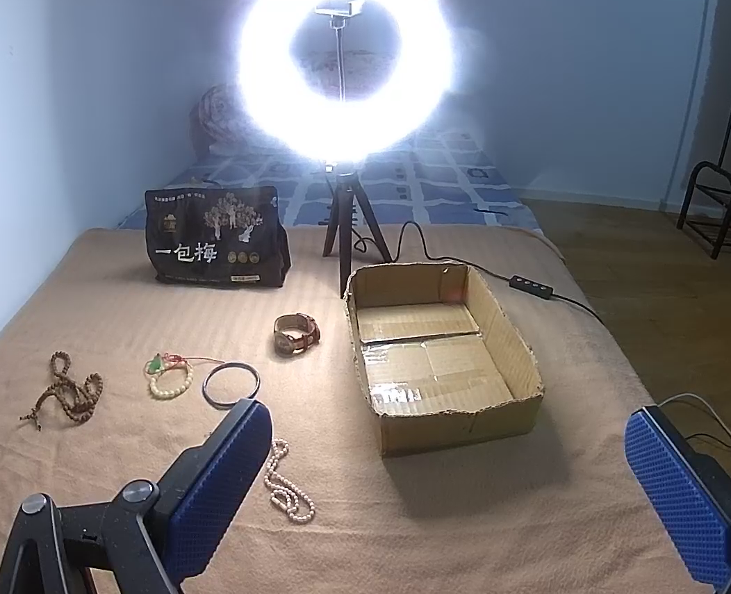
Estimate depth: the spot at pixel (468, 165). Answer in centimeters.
127.7

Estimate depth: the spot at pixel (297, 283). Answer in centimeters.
66.6

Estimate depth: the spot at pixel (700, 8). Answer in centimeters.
123.7

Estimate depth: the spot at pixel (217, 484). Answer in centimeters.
8.6

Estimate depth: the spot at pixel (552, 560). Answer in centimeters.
28.7

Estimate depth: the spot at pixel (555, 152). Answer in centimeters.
178.3

